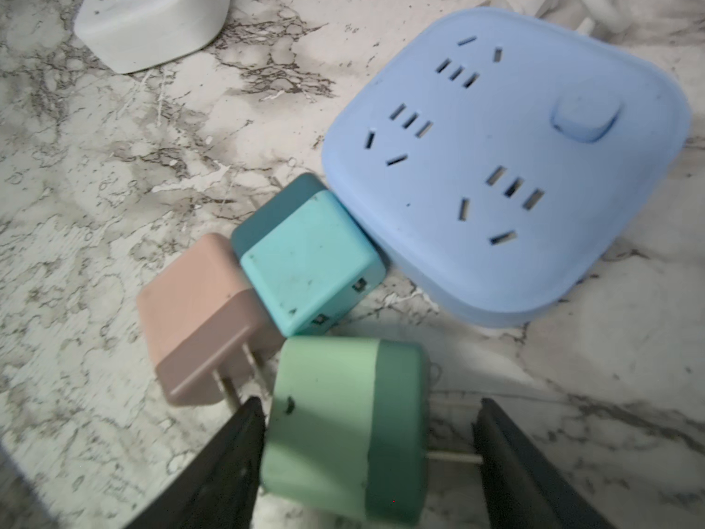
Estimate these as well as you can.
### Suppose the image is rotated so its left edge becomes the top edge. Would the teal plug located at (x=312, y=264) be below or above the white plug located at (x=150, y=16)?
below

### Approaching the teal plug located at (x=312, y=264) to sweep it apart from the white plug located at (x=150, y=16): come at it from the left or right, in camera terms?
left

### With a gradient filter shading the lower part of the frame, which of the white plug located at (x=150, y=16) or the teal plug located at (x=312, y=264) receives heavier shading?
the teal plug

